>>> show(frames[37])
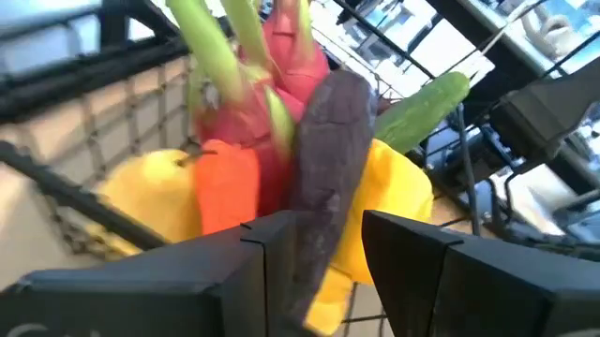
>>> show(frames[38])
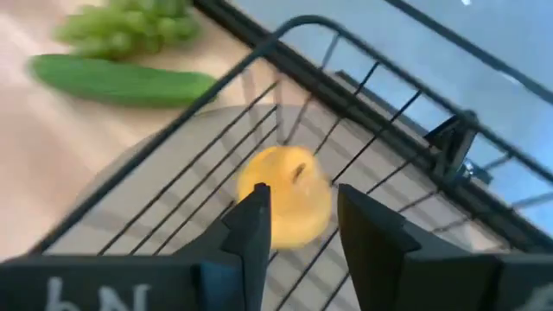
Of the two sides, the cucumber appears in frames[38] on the left.
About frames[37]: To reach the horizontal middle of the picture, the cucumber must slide left.
